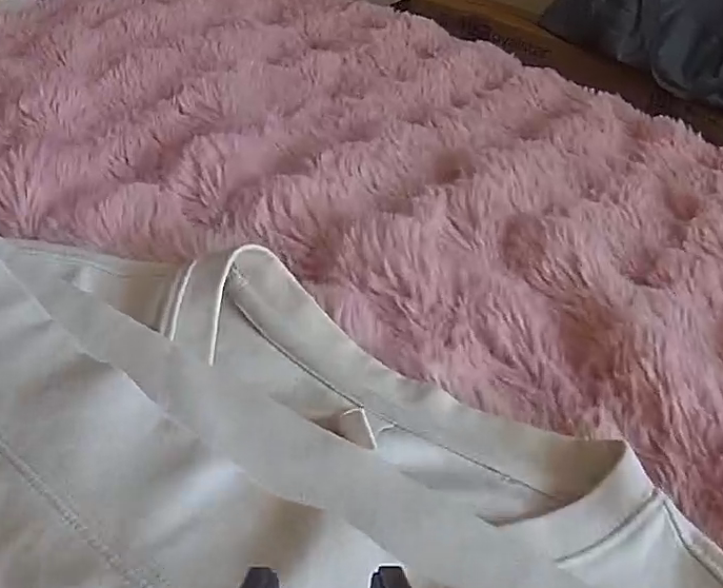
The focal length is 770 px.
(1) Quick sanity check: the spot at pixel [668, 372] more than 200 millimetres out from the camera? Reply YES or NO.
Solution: YES
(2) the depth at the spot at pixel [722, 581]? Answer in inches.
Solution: Close to 9.0 inches.
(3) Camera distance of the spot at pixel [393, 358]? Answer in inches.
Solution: Around 12.0 inches.
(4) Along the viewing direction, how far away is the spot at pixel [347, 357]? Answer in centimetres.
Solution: It's roughly 29.8 centimetres from the lens.
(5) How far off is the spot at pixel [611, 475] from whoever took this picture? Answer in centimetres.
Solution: Roughly 25.1 centimetres.
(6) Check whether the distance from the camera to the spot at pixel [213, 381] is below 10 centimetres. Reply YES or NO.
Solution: NO
